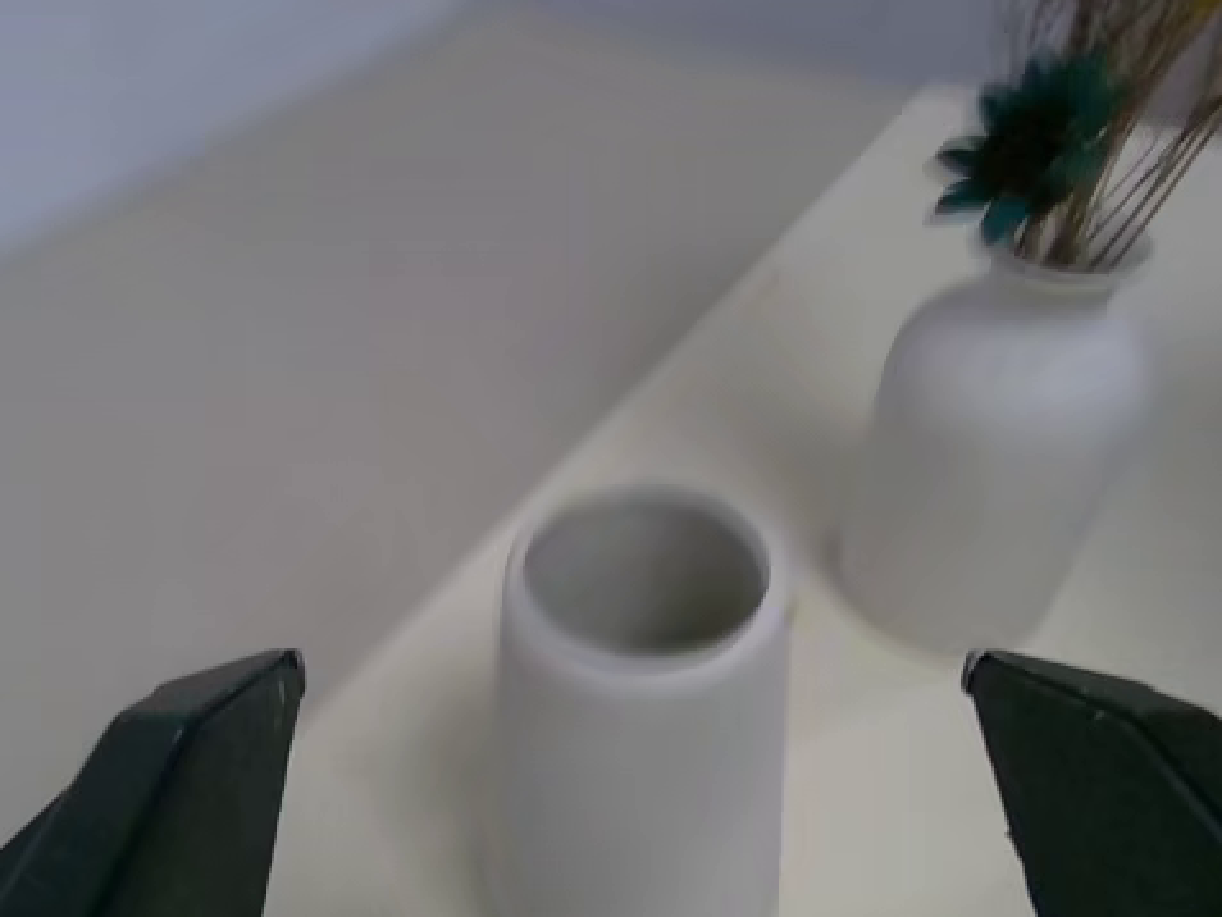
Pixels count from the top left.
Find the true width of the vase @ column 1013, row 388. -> Approximately 7.1 cm
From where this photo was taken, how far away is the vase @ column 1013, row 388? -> Approximately 27.7 cm
